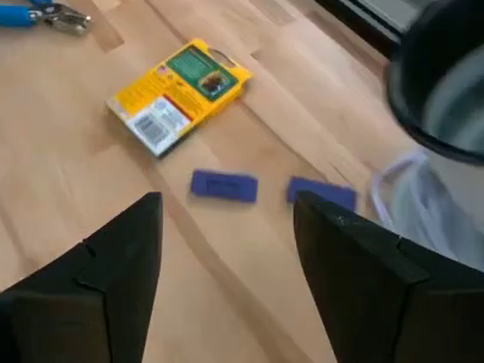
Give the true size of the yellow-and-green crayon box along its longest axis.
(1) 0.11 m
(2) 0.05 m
1
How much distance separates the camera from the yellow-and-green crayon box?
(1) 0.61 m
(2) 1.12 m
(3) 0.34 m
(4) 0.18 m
3
